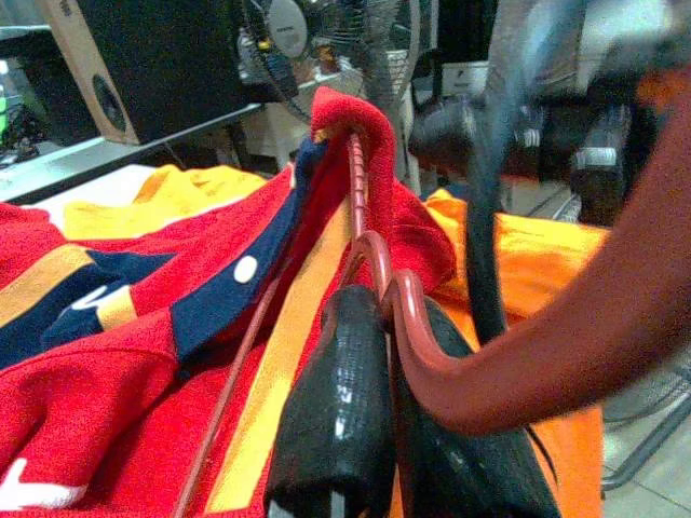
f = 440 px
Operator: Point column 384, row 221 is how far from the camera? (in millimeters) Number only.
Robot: 171
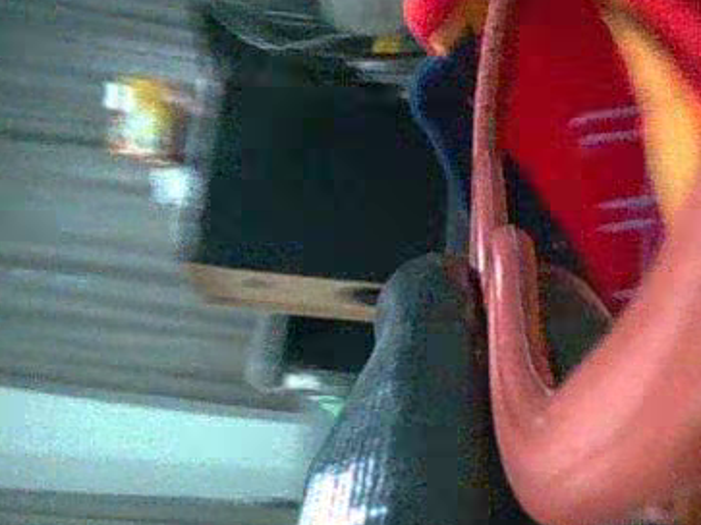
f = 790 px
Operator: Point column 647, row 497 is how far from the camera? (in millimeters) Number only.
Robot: 57
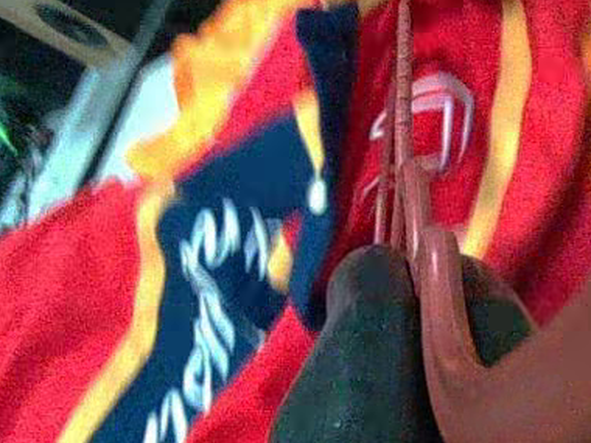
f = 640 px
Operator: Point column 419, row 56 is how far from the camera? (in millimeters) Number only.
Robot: 220
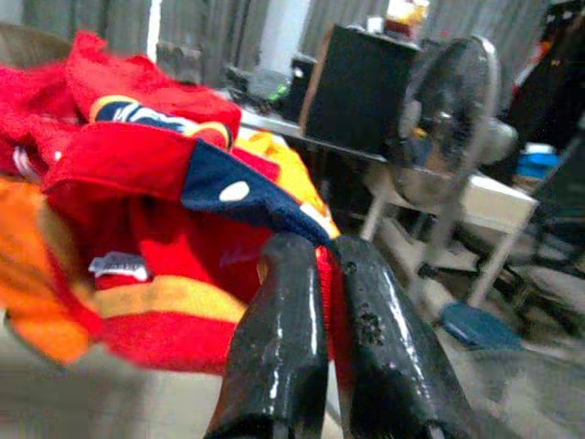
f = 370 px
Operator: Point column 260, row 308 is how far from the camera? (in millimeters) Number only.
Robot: 66
